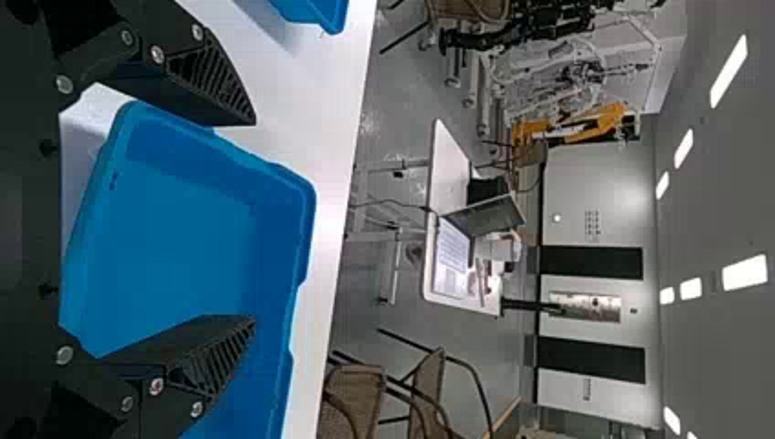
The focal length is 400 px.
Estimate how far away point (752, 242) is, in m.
4.118
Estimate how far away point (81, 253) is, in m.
0.269
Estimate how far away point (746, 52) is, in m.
4.229
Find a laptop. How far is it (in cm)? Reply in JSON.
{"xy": [488, 216], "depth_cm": 136.5}
